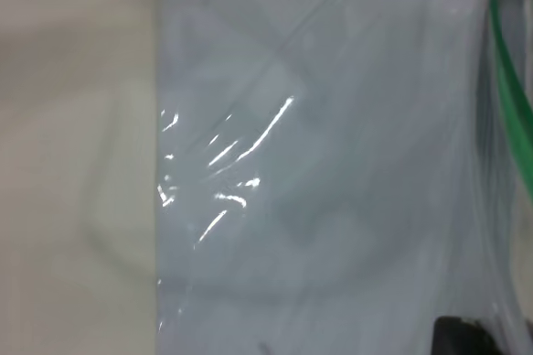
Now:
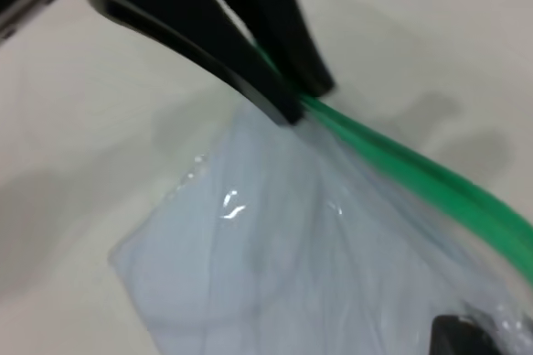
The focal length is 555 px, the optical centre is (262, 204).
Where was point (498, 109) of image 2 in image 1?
out of view
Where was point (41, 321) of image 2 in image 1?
out of view
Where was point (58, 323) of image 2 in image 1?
[9, 208]
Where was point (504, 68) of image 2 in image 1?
out of view
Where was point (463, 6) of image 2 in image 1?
out of view
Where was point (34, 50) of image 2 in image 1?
out of view
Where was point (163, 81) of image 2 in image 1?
out of view
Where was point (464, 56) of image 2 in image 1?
out of view
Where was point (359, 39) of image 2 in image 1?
out of view
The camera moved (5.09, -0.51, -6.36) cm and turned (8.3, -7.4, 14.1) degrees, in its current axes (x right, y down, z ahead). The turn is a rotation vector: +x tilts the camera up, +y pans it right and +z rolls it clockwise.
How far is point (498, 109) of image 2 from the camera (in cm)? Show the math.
Match in image 1: out of view, so can't triangulate
Estimated depth ≈ 31.0 cm
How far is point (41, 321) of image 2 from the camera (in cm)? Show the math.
Match in image 1: out of view, so can't triangulate
Estimated depth ≈ 39.1 cm
